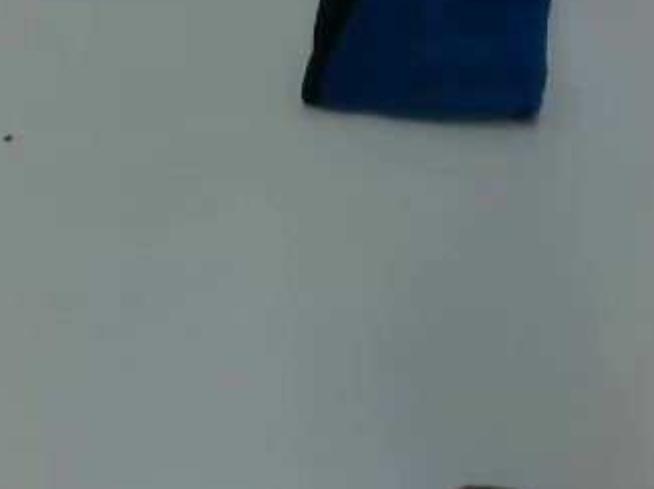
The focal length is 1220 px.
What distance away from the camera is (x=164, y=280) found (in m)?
0.55

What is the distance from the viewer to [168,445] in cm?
50.5

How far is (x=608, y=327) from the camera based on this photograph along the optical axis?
0.53m

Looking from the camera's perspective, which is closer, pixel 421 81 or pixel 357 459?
pixel 357 459

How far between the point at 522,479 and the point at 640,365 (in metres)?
0.07

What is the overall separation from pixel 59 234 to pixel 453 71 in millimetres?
201

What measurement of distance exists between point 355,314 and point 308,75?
0.13 meters

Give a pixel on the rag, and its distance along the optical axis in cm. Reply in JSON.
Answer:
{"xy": [435, 21], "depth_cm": 60.1}

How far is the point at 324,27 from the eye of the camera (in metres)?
0.61

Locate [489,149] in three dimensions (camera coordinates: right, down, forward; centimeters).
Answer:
(7.6, -4.5, 58.4)

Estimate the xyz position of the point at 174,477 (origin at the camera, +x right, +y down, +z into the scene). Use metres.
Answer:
(-0.062, 0.096, 0.498)

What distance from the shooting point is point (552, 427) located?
51.0 cm

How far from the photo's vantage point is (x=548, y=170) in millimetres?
577

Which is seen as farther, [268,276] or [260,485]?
[268,276]

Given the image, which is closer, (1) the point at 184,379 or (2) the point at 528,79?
(1) the point at 184,379

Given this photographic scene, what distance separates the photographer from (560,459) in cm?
50.2

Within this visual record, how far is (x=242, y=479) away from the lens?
0.50 metres

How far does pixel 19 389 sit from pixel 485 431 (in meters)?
0.20
